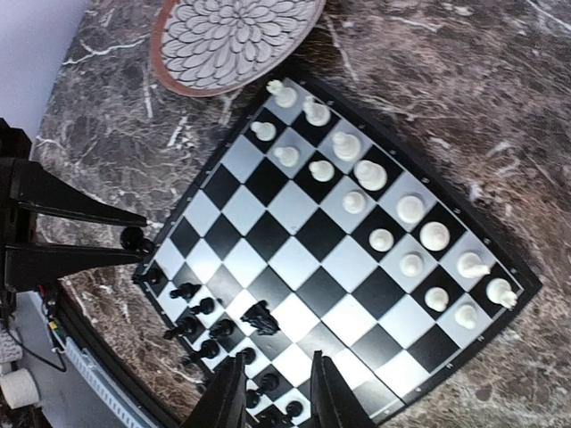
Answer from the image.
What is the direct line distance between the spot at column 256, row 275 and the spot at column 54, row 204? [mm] 172 mm.
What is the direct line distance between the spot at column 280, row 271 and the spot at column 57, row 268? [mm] 168 mm.
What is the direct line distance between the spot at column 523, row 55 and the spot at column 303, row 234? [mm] 247 mm.
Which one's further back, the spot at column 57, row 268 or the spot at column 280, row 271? The spot at column 280, row 271.
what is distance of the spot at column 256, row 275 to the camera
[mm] 255 mm.
